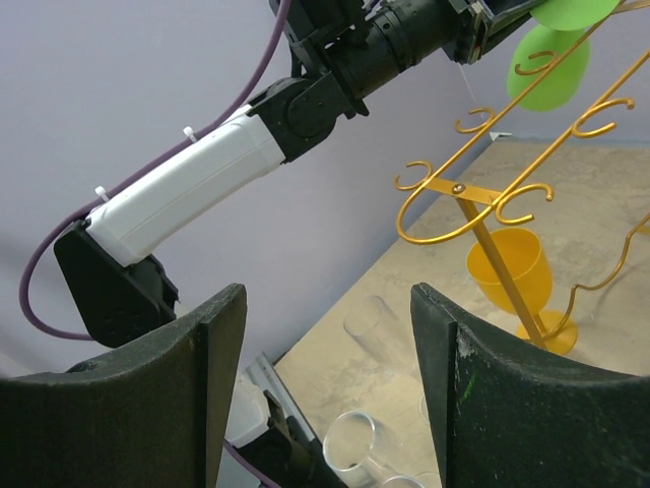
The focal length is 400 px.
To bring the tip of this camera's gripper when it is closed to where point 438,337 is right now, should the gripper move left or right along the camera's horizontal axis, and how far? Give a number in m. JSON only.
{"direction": "right", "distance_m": 0.032}

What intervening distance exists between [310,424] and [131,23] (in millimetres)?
693

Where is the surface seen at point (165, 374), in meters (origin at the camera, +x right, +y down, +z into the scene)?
(-0.033, 0.024, 0.078)

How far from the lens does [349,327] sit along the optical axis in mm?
445

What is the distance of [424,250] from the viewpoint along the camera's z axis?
0.79 metres

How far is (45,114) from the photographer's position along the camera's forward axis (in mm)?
595

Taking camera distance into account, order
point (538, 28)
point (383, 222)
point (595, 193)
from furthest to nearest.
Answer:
point (383, 222), point (595, 193), point (538, 28)

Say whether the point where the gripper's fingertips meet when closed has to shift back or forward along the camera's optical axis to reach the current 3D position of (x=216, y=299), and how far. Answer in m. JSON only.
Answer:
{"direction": "back", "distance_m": 0.024}

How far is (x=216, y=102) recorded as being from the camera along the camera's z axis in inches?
27.09

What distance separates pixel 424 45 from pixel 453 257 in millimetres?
447

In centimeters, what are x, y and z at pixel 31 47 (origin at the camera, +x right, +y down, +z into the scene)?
(-43.3, -29.2, 57.0)

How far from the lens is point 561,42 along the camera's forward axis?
0.37 meters

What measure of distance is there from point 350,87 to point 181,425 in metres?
0.33

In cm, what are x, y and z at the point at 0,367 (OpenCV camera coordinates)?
(-55.3, 19.7, 65.7)

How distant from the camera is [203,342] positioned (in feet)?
0.33

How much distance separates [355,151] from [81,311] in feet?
1.95

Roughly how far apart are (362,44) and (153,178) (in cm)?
21.8

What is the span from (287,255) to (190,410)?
2.377ft

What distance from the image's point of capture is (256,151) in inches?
14.09

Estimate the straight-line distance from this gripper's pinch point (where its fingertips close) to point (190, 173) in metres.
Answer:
0.25

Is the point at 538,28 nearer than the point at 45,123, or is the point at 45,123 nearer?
the point at 538,28

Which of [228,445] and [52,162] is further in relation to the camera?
[52,162]

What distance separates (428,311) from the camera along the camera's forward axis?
12.5 cm

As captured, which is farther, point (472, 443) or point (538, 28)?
point (538, 28)

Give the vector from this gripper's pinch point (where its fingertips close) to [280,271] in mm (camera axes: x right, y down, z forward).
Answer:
(-102, 30, 665)

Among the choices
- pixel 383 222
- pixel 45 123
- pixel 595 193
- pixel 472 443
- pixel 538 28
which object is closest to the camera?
pixel 472 443

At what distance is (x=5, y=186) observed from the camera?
0.60m
